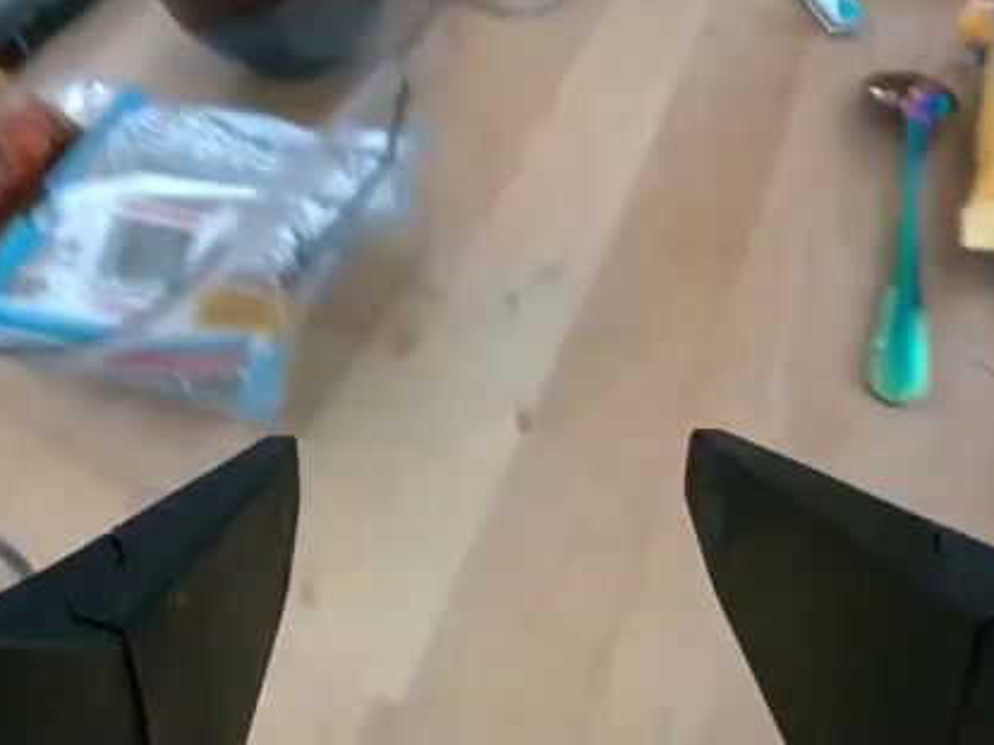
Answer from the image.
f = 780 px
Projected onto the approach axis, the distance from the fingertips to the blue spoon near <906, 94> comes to 22.9 centimetres.
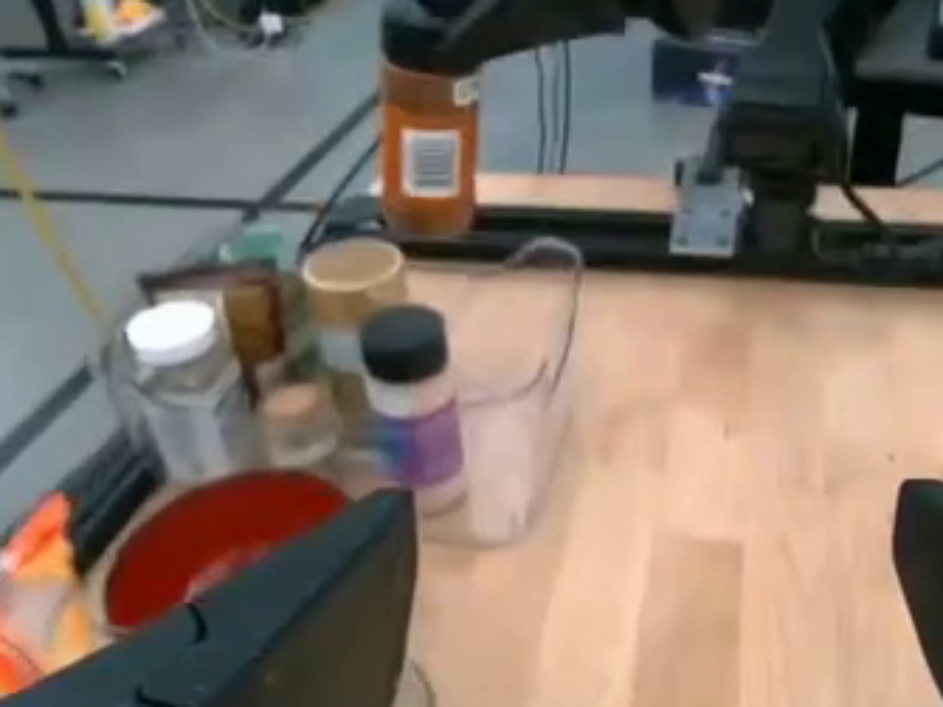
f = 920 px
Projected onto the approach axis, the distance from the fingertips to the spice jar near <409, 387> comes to 33.4 centimetres.
